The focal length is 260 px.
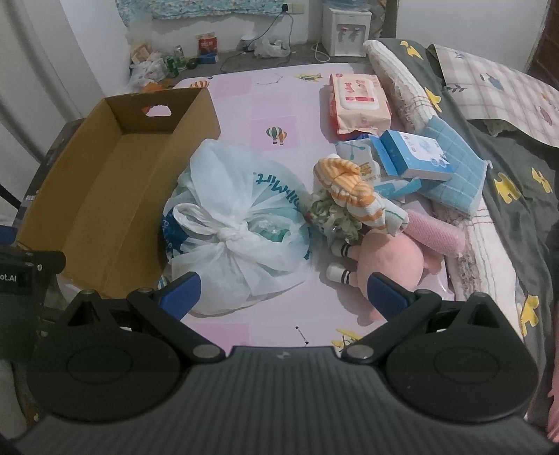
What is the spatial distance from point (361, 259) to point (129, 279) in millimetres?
296

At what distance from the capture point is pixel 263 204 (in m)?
0.329

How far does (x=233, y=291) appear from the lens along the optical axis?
29.6 cm

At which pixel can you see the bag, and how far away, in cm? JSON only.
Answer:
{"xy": [238, 224], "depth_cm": 29.7}

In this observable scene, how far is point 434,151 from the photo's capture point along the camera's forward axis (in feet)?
1.200

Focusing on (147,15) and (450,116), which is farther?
(147,15)

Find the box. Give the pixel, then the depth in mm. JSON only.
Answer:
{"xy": [105, 196], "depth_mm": 437}

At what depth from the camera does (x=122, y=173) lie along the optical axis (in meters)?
0.463

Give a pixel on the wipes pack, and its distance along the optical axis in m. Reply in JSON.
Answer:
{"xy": [360, 103], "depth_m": 0.483}

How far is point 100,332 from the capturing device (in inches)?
2.14

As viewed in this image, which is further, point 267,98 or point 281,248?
point 267,98

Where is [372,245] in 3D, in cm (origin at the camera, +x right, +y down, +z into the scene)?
(11.3, 3.1, 31.9)

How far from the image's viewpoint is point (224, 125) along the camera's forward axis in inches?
20.80

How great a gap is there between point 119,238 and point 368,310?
426mm

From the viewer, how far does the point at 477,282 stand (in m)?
0.308

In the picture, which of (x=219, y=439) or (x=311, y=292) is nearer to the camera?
(x=219, y=439)

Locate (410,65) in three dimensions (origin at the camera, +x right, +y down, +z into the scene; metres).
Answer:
(0.319, -0.393, 0.521)

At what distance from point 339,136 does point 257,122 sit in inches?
6.95

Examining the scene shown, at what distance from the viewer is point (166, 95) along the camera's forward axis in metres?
0.450

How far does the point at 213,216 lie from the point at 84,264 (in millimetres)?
305

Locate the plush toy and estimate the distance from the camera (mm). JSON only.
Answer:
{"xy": [388, 263], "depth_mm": 300}
